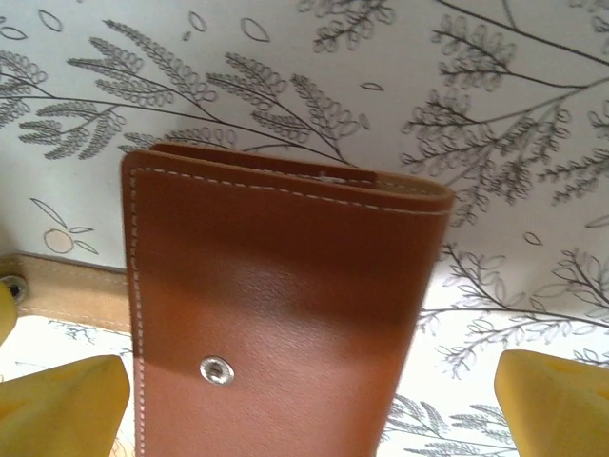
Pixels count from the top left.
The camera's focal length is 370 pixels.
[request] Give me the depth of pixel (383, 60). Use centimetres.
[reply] 8.4cm.
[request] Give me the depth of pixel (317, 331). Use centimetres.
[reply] 8.9cm.
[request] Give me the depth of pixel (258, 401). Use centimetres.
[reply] 10.0cm.
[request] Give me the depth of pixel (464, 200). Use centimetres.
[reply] 9.5cm.
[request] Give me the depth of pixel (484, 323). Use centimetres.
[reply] 10.9cm.
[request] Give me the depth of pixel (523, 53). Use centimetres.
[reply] 8.1cm.
